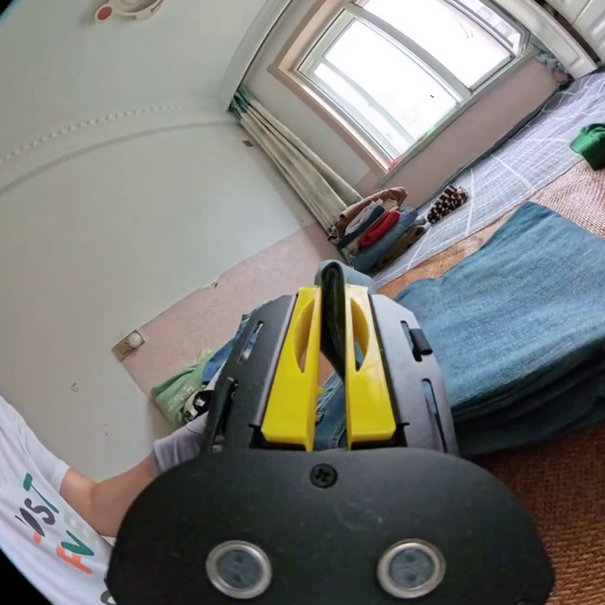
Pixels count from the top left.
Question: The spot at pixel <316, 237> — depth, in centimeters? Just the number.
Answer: 352.0

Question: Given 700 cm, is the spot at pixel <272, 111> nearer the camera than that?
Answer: yes

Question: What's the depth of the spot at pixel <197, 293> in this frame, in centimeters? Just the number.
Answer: 233.1

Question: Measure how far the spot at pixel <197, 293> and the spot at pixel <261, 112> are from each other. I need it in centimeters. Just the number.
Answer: 321.3

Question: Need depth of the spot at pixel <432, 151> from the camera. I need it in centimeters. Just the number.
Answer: 236.2

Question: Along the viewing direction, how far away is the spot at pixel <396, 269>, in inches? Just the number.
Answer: 44.1

